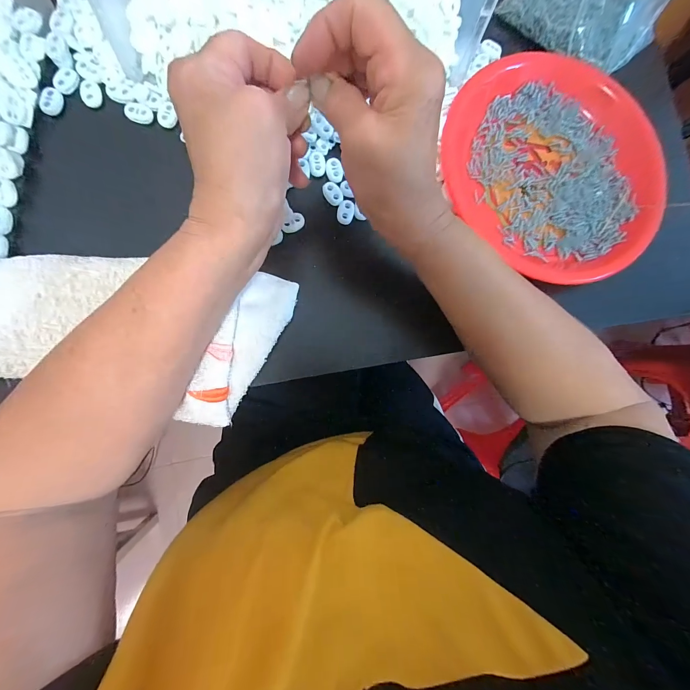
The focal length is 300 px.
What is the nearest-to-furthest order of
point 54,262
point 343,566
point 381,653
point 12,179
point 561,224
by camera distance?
point 381,653 < point 343,566 < point 54,262 < point 12,179 < point 561,224

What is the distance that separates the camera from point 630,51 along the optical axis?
32.2cm

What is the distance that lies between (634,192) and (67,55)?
1.799 ft

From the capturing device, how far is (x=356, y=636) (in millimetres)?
161

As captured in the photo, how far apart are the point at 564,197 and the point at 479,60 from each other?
0.544 feet

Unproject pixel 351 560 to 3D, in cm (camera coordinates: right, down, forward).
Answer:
(0.5, 14.0, 19.8)

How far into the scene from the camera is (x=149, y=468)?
89.3 cm

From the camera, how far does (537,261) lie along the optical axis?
0.30 m

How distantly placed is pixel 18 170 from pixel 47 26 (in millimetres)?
129

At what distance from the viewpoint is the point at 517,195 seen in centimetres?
30.6

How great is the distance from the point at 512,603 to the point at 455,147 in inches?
13.96

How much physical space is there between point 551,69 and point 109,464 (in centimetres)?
52.0

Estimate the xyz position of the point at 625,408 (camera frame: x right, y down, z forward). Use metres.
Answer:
(0.207, 0.047, 0.224)

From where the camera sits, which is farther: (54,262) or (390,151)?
(54,262)

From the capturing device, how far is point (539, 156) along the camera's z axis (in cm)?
31.4

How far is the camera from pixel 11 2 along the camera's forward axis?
25.6 centimetres

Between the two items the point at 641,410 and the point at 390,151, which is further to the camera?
the point at 641,410

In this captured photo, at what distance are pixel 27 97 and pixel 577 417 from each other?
1.671ft

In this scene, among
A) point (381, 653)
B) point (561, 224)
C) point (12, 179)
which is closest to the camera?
point (381, 653)

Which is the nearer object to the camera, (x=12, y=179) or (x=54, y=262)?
(x=54, y=262)

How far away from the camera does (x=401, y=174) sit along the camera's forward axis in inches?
6.85

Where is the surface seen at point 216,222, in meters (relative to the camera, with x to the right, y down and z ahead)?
(-0.071, -0.068, 0.168)

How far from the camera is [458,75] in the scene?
28.0 centimetres
